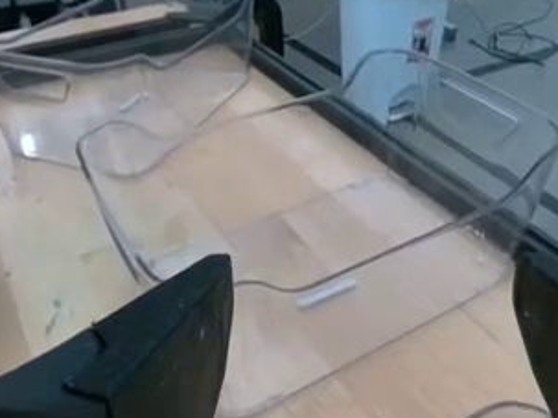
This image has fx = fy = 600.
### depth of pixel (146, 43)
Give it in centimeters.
Along the camera's viewing axis, pixel (146, 43) is 71.4 cm out.

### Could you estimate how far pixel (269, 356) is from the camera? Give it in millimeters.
Looking through the camera, pixel (269, 356) is about 353 mm away.

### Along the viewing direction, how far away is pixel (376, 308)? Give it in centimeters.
From the viewpoint of this photo, pixel (376, 308) is 37.3 cm away.

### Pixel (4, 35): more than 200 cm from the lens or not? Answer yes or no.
no

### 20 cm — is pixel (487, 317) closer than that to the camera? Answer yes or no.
no

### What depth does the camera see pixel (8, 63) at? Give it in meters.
The z-distance from the camera to pixel (8, 63) is 0.478 m.

